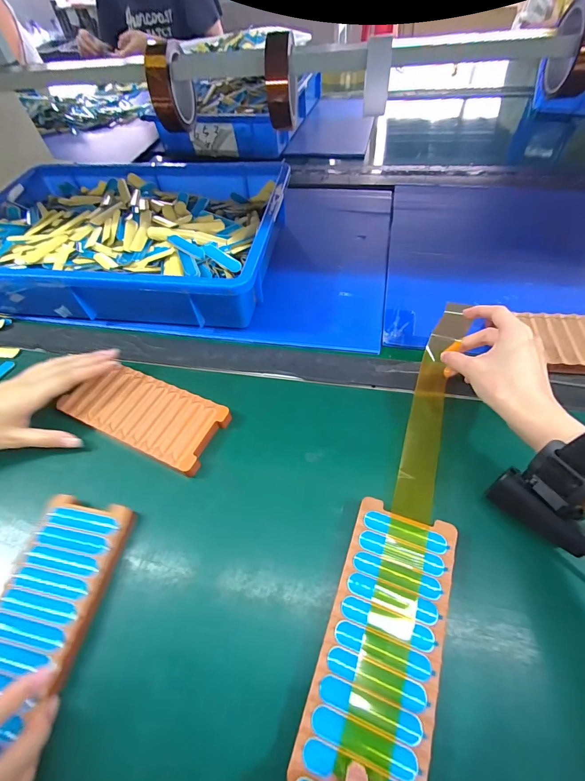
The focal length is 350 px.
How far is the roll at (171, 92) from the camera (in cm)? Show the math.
Edge pixels: (160, 41), (181, 133)
True size ~ 13.6 cm
Apparent size = sqrt((181 - 160)**2 + (133 - 41)**2) = 94 px
Distance = focal length * true size / apparent size = 350 * 13.6 / 94 = 50.6 cm
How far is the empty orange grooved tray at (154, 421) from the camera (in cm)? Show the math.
Edge pixels: (60, 396), (199, 467)
True size ~ 16.0 cm
Apparent size = sqrt((199 - 60)**2 + (467 - 396)**2) = 156 px
Distance = focal length * true size / apparent size = 350 * 16.0 / 156 = 35.9 cm
